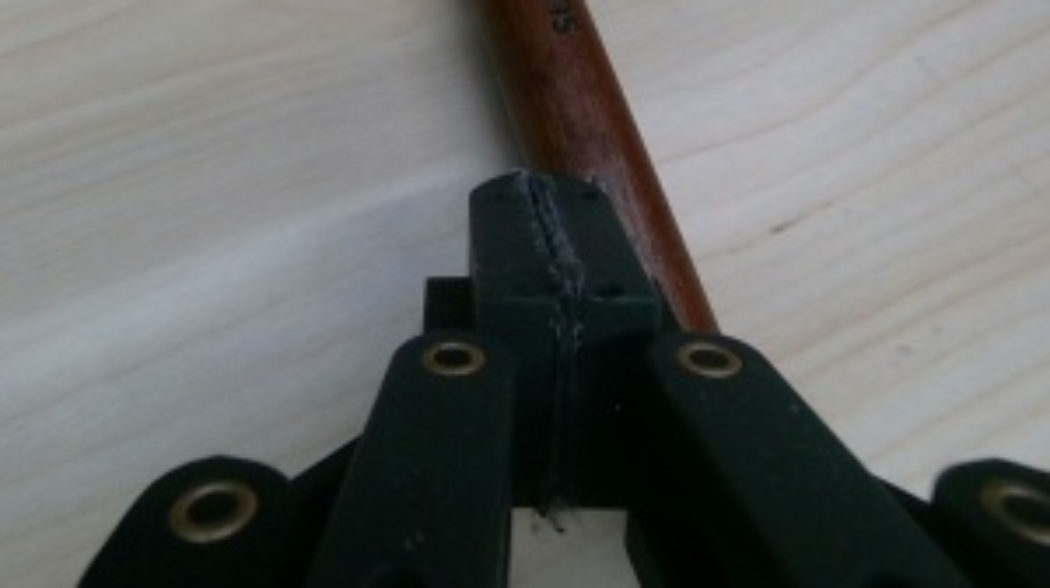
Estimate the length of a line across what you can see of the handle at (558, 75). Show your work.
Physical size: about 1.6 cm
Endpoints: (508, 97), (608, 55)
Size in the image = sqrt((608 - 508)^2 + (97 - 55)^2) = 108 px
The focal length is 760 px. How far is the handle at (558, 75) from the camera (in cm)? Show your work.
Distance = focal length * physical size / size in the image = 760 * 1.6 / 108 = 11.3 cm
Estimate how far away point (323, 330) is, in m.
0.115
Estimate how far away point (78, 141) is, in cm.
12.4
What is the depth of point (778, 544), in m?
0.050
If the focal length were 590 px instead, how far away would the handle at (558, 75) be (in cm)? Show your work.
Distance = focal length * physical size / size in the image = 590 * 1.6 / 108 = 8.7 cm
